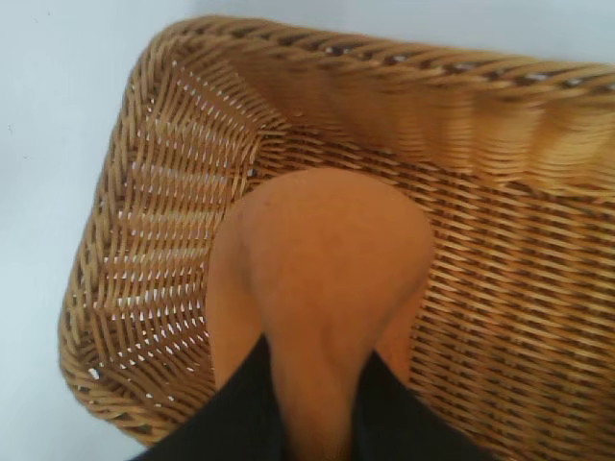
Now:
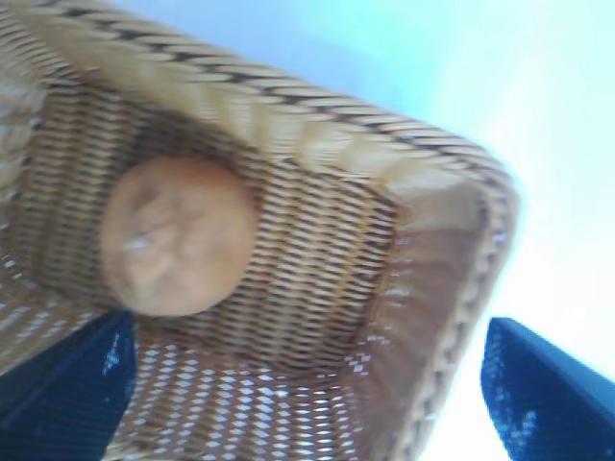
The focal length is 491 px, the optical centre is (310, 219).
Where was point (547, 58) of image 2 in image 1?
out of view
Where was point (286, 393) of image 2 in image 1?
out of view
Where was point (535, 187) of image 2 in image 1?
out of view
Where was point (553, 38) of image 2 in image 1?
out of view
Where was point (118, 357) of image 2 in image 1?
on the gripper
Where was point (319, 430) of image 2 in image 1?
out of view
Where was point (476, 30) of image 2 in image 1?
out of view
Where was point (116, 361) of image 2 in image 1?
on the gripper
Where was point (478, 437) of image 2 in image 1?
out of view
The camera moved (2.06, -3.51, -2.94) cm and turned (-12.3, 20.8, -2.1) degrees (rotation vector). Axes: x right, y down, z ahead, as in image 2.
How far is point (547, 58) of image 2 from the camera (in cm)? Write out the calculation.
In image 1: out of view, so can't triangulate
Depth by eye ≈ 28.7 cm
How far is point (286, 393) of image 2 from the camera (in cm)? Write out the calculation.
In image 1: out of view, so can't triangulate
Depth by eye ≈ 28.6 cm
